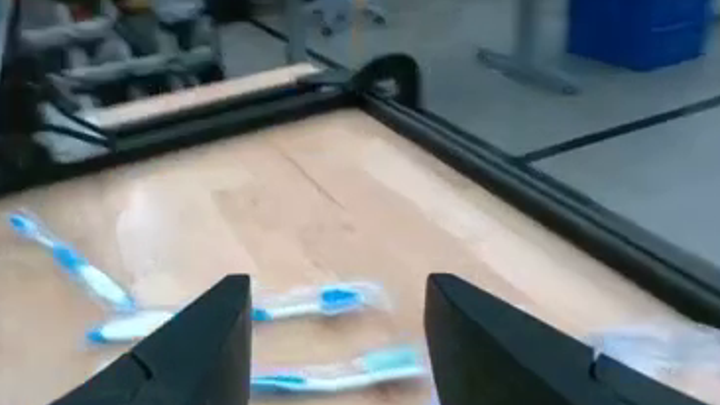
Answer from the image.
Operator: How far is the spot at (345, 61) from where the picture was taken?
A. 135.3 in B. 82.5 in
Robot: A. 135.3 in
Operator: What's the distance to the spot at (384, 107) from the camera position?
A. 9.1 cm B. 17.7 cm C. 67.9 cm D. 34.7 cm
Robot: C. 67.9 cm
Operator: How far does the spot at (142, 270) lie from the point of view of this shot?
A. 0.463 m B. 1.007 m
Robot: A. 0.463 m
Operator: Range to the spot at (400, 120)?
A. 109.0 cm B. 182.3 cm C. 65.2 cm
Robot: C. 65.2 cm
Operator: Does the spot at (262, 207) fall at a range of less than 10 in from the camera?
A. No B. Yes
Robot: A. No
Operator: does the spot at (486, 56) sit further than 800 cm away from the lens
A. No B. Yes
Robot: A. No
